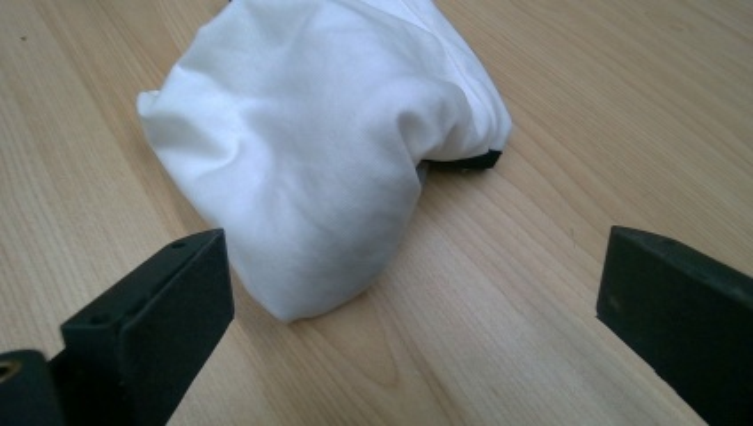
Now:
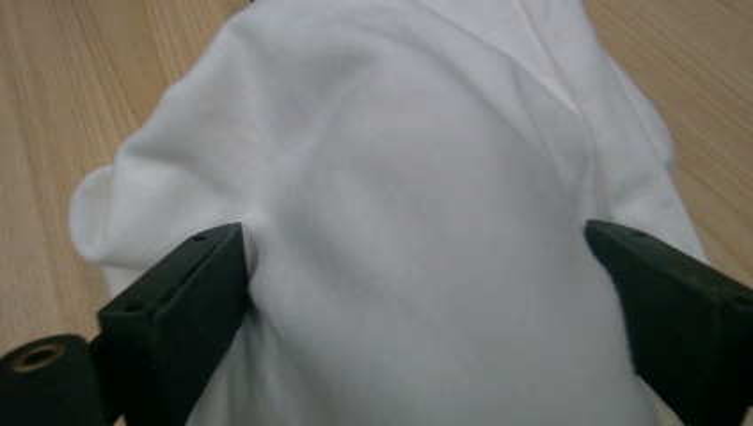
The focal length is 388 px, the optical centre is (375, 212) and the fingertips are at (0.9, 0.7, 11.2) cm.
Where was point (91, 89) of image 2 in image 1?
[127, 57]
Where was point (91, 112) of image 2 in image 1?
[130, 70]
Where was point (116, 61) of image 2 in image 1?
[141, 41]
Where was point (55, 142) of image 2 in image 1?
[109, 88]
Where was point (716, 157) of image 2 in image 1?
[521, 86]
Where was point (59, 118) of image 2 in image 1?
[108, 73]
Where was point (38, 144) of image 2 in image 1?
[97, 89]
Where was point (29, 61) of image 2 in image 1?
[78, 41]
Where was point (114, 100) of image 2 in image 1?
[145, 63]
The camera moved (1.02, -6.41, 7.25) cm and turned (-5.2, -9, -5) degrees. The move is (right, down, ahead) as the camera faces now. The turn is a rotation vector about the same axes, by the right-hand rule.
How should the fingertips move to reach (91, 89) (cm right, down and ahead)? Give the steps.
In image 1: (127, 57)
Lens distortion: small
Without the rotation = (127, 57) rotated by (5.2, 9, 5) degrees = (212, 11)
Disparity in x = 212 - 91 = 121 px
Pixels from centre = 212 - 375 = -163 px
Depth = (focal length × move right - pixels from centre × move ahead) / disparity = (388 × 1.02 - (-163) × 7.25) / 121 = (395.76 - (-1181.75)) / 121 = 1577.51 / 121 = 13.0 cm
Right of the camera = (x - centre x) × depth / focal length = (91 - 375) × 13.0 / 388 = -9.5 cm
Down from the camera = (y - centre y) × depth / focal length = (89 - 212) × 13.0 / 388 = -4.1 cm
From the fingertips = (right, down, depth) - fingertips = (-9.5, -4.1, 13.0) - (0.9, 0.7, 11.2) = (-10.4, -4.8, 1.8) cm
Between the fingers? no
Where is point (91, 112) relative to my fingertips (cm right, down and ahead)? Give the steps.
In image 1: (130, 70)
Lens distortion: small
Without the rotation = (130, 70) rotated by (5.2, 9, 5) degrees = (214, 24)
Disparity in x = 214 - 91 = 123 px
Pixels from centre = 214 - 375 = -161 px
Depth = (focal length × move right - pixels from centre × move ahead) / disparity = (388 × 1.02 - (-161) × 7.25) / 123 = (395.76 - (-1167.25)) / 123 = 1563.01 / 123 = 12.7 cm
Right of the camera = (x - centre x) × depth / focal length = (91 - 375) × 12.7 / 388 = -9.3 cm
Down from the camera = (y - centre y) × depth / focal length = (112 - 212) × 12.7 / 388 = -3.3 cm
From the fingertips = (right, down, depth) - fingertips = (-9.3, -3.3, 12.7) - (0.9, 0.7, 11.2) = (-10.2, -4.0, 1.5) cm
Between the fingers? no
